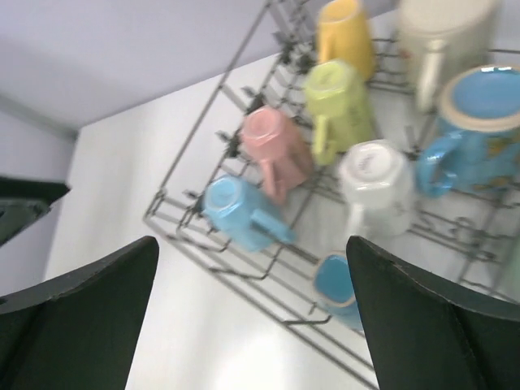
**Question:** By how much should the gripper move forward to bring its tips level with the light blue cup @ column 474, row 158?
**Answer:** Approximately 15.1 cm

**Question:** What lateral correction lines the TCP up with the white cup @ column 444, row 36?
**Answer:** 20.5 cm to the right

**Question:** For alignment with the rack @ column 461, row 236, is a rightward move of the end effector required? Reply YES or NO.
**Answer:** YES

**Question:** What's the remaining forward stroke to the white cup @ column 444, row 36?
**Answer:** Approximately 27.2 cm

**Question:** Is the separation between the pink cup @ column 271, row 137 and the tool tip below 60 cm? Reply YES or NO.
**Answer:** YES

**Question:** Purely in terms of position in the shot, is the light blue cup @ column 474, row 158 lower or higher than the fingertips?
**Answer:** Higher

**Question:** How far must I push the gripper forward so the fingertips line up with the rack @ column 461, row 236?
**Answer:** Approximately 13.2 cm

